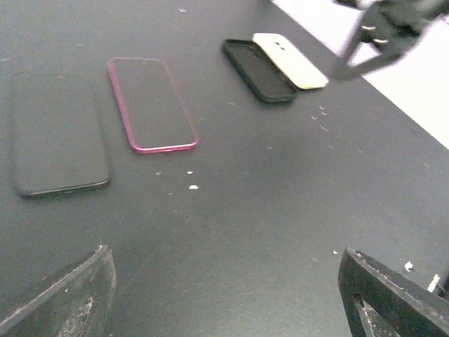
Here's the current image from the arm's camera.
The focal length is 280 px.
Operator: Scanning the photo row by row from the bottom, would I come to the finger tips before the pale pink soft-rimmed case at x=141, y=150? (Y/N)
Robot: Y.
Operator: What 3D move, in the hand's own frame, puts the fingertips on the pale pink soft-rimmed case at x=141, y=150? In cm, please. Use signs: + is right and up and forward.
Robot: -8.6, -2.8, 18.0
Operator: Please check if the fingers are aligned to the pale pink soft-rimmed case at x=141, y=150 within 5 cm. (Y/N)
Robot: N.
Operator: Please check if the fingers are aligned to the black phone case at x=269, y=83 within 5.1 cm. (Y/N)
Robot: N.
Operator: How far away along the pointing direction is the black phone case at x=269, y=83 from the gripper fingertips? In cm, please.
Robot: 38.5
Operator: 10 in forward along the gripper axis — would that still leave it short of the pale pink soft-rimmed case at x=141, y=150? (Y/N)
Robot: N.
